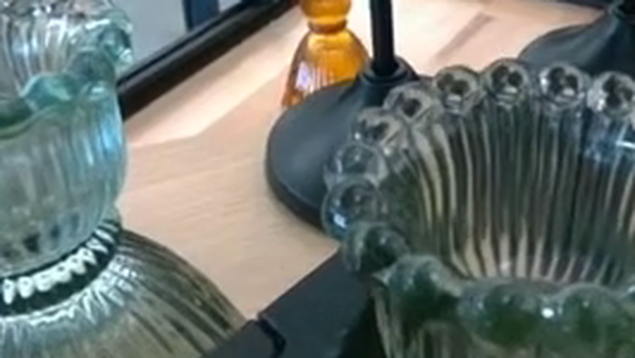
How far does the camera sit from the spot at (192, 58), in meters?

0.575

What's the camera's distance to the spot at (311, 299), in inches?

3.3

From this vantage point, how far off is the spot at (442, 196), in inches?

4.0

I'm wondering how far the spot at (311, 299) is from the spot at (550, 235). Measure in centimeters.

4.2

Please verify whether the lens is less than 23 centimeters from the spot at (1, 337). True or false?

true

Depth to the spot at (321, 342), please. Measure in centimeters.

7.2

